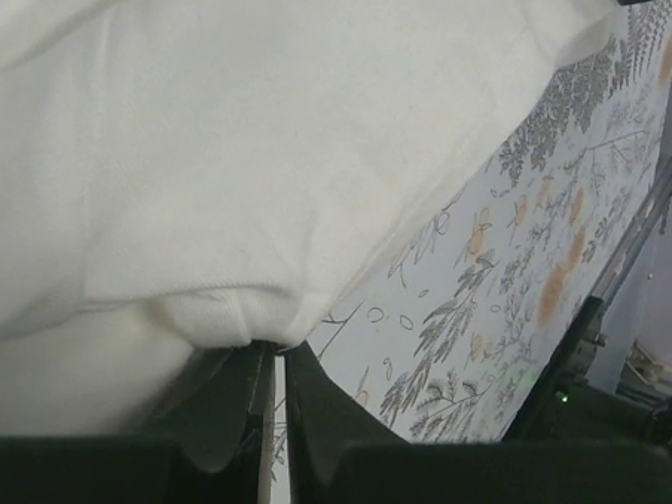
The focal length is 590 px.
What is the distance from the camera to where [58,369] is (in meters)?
0.102

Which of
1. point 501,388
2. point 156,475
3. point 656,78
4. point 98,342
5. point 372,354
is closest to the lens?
point 156,475

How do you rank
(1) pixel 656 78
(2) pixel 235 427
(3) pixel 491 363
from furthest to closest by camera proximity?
1. (1) pixel 656 78
2. (3) pixel 491 363
3. (2) pixel 235 427

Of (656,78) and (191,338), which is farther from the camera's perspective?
(656,78)

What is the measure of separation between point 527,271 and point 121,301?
263 mm

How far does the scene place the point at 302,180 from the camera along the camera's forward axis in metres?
0.121

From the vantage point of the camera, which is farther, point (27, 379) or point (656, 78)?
point (656, 78)

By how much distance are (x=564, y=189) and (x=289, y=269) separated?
25.7 cm

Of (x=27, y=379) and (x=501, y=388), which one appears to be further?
(x=501, y=388)

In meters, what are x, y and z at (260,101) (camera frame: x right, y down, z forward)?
(-0.015, -0.029, 0.112)

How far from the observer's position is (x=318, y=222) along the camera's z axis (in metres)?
0.125

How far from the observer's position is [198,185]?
0.341 feet

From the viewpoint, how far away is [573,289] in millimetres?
412

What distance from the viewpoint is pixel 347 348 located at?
0.628 ft

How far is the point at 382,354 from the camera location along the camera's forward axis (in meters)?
0.212

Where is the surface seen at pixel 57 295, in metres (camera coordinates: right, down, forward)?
(-0.044, 0.007, 0.089)

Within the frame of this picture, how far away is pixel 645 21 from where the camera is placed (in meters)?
0.376

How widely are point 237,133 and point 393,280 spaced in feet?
0.352

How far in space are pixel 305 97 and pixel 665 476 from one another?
0.326 ft

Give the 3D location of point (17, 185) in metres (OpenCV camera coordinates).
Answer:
(-0.046, -0.010, 0.080)

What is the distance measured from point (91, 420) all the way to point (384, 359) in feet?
0.405

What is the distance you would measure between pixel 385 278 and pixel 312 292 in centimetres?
7.7

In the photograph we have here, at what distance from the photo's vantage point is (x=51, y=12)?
0.287 feet
